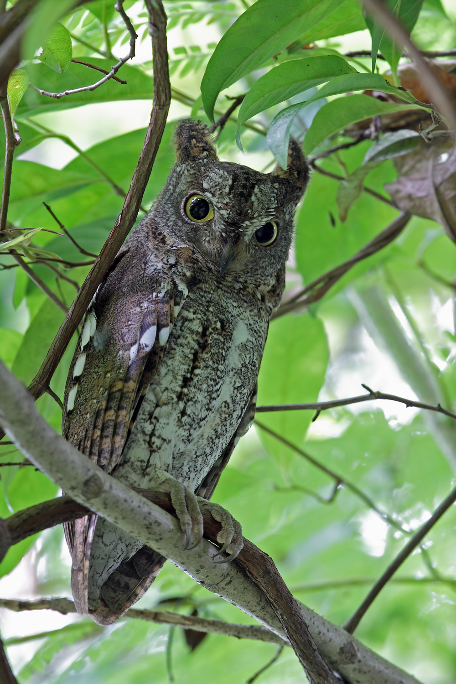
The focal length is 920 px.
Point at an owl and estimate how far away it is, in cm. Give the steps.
Position in the image: (178, 355)
Edges: (100, 622), (233, 163)
Size in the image = √((233 - 100)² + (622 - 163)²) = 478 px
Actual size ≈ 18.5 cm
Distance = focal length · actual size / size in the image = 920 · 18.5 / 478 = 35.6 cm
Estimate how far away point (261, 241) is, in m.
0.389
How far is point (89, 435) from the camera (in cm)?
33.2
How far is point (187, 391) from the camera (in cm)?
34.9
